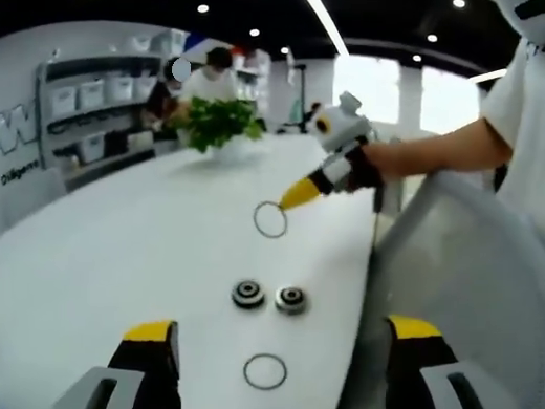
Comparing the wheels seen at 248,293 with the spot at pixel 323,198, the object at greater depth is the spot at pixel 323,198.
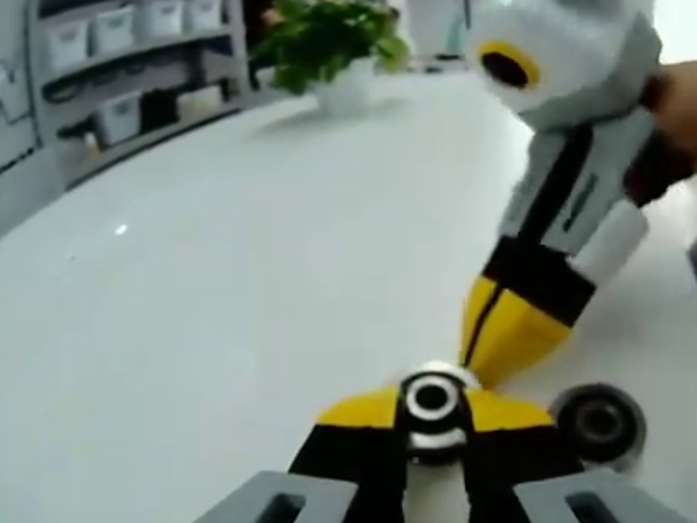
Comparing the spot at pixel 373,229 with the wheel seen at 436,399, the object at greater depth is the spot at pixel 373,229.
